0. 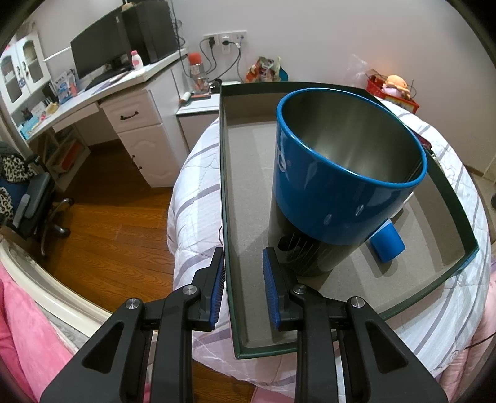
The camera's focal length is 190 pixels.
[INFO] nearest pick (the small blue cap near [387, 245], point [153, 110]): the small blue cap near [387, 245]
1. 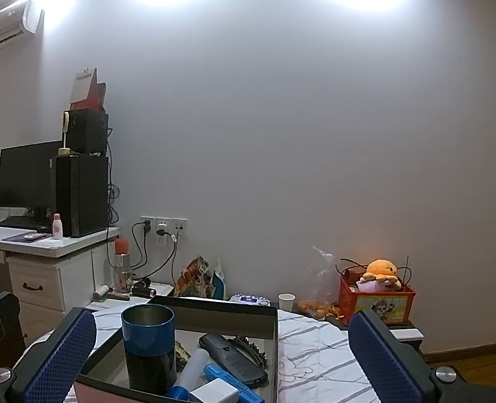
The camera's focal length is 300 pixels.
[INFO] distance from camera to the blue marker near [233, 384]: 0.340 meters
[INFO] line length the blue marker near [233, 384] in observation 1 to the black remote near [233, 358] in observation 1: 0.065 meters
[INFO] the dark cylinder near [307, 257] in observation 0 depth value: 0.097 meters
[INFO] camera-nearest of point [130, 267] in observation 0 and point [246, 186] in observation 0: point [246, 186] in observation 0
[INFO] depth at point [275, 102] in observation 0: 0.240 meters
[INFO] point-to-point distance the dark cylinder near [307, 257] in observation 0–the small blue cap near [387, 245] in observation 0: 0.084 meters
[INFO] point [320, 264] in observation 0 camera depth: 0.103 meters
